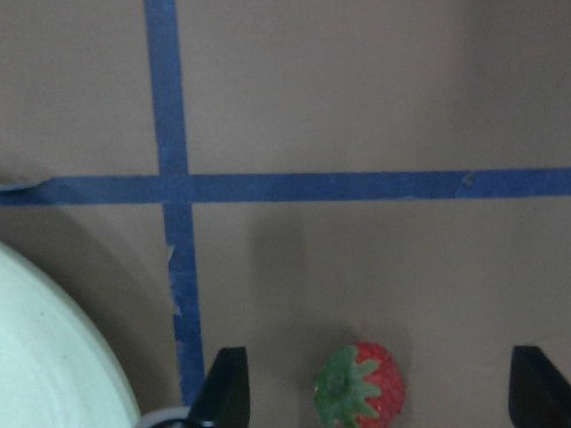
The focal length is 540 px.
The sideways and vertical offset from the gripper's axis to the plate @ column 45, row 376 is 11.7 cm left and 1.6 cm down.
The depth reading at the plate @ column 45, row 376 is 19.1 cm.
